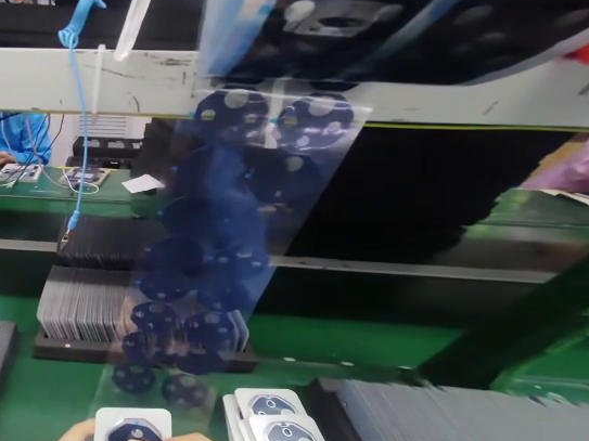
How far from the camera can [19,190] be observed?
870mm

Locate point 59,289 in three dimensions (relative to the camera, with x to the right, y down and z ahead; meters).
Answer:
(-0.295, 0.124, 0.420)

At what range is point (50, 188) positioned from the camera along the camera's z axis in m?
0.915

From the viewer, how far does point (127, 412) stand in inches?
10.85

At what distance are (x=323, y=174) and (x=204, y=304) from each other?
0.601 feet

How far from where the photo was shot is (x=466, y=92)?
1.147 ft

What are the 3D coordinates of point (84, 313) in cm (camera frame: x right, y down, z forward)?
(-23.5, 15.7, 39.1)

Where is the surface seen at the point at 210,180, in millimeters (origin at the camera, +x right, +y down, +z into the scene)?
(-58, -45, 303)

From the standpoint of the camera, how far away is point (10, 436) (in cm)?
26.4

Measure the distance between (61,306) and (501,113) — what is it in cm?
45.7

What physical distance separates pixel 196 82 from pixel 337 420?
1.593 ft

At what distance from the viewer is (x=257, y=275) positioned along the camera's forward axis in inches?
14.25

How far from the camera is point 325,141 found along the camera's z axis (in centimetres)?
31.5

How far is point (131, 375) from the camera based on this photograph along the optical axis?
1.140 ft

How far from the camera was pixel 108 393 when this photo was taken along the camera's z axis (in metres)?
0.338
